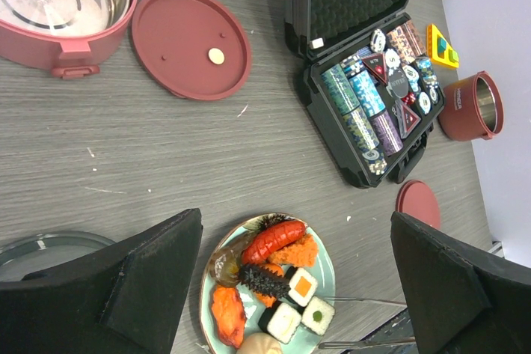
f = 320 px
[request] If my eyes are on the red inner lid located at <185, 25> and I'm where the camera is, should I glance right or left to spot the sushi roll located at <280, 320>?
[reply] right
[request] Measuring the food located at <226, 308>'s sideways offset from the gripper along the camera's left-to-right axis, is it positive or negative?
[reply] negative
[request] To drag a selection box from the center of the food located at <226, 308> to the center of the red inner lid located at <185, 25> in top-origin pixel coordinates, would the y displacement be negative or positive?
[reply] negative
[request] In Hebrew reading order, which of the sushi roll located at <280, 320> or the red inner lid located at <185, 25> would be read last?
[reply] the red inner lid
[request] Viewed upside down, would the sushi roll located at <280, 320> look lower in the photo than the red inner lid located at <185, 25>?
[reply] no
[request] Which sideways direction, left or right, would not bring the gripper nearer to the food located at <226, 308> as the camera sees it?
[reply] right
